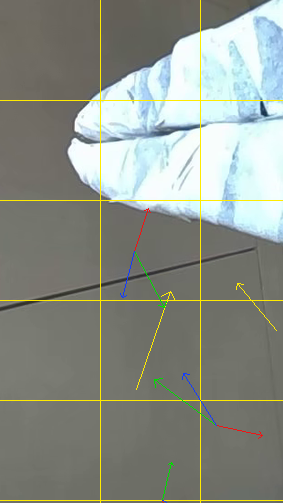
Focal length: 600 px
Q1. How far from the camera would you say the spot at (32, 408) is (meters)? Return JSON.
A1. {"estimate_m": 0.712}

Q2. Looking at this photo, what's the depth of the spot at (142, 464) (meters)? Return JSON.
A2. {"estimate_m": 0.872}

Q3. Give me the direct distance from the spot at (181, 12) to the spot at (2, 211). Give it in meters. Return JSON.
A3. {"estimate_m": 0.531}

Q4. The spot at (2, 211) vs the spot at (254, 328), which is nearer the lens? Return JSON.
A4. {"estimate": "spot at (2, 211)"}

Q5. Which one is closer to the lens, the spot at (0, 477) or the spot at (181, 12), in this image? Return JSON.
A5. {"estimate": "spot at (0, 477)"}

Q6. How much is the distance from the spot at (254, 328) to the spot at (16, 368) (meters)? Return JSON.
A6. {"estimate_m": 0.577}

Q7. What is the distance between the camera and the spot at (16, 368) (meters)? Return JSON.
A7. {"estimate_m": 0.693}

